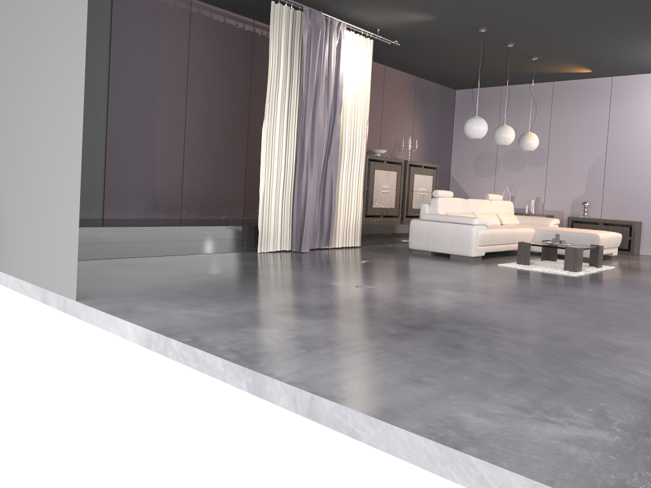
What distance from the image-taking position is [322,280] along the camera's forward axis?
4.73 meters

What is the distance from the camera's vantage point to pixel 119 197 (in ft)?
20.9

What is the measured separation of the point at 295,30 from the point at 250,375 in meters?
5.16

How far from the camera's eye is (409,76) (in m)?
10.4

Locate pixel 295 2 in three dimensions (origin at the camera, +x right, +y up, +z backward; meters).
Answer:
(-0.34, 2.45, -6.46)

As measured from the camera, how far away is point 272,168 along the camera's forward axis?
6.49 metres

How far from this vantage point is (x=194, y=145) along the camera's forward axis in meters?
7.06

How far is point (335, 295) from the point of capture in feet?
13.4

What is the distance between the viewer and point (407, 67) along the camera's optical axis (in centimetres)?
984

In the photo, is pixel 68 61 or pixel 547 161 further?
pixel 547 161

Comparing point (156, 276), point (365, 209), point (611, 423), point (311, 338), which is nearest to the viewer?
point (611, 423)

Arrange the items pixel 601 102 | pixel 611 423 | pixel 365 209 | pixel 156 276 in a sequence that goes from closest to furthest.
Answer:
1. pixel 611 423
2. pixel 156 276
3. pixel 365 209
4. pixel 601 102

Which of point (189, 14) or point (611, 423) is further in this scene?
point (189, 14)

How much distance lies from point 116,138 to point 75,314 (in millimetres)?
3337

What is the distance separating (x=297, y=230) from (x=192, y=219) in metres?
1.37

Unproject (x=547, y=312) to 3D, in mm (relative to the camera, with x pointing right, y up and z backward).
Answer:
(1541, -669, -3917)

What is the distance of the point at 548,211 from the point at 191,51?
6991 millimetres

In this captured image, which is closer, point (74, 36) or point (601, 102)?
point (74, 36)

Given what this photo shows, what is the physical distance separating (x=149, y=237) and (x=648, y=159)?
8073 millimetres

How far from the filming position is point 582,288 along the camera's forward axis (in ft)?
17.0

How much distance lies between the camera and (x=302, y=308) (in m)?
3.57

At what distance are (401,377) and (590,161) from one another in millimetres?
8883

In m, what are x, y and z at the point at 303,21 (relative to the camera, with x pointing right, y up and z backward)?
(-0.25, 2.23, -6.47)
